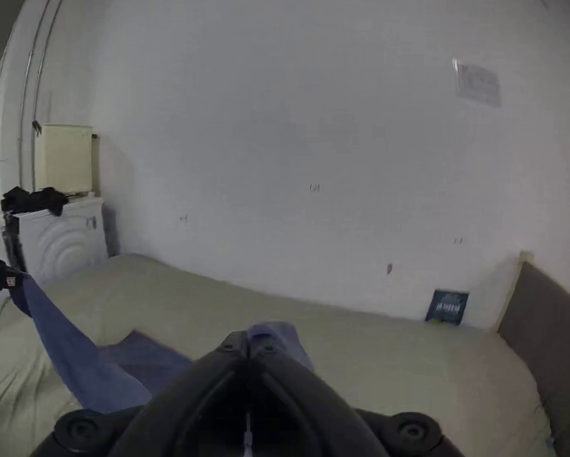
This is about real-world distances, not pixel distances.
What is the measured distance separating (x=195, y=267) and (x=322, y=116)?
928 millimetres

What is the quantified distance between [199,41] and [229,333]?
51.42 inches

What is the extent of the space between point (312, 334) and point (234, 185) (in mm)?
671

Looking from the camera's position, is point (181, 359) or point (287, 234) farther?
point (287, 234)

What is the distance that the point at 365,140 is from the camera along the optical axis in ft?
2.664

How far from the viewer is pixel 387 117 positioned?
769mm

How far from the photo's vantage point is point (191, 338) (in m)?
0.641

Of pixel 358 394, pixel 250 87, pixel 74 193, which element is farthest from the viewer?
pixel 74 193

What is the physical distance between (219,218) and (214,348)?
0.600m

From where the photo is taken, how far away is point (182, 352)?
576 mm

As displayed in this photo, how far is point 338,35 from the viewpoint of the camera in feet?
2.415

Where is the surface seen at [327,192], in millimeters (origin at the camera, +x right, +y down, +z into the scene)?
(164, -135, 894)

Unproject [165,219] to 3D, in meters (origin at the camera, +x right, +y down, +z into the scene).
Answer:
(-0.632, -0.052, 1.153)

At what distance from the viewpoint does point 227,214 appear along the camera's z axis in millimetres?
1035

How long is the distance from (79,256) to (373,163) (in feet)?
5.098

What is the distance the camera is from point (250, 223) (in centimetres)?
101.1

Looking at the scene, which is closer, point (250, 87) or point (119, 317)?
point (119, 317)

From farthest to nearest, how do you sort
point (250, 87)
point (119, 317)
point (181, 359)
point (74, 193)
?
point (74, 193) > point (250, 87) > point (119, 317) > point (181, 359)

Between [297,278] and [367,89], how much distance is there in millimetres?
809

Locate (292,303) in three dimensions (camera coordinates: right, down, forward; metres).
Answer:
(0.036, 0.302, 0.926)

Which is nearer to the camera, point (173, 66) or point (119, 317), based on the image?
point (119, 317)

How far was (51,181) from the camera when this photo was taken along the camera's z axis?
0.902 meters

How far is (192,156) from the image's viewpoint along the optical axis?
3.379 feet
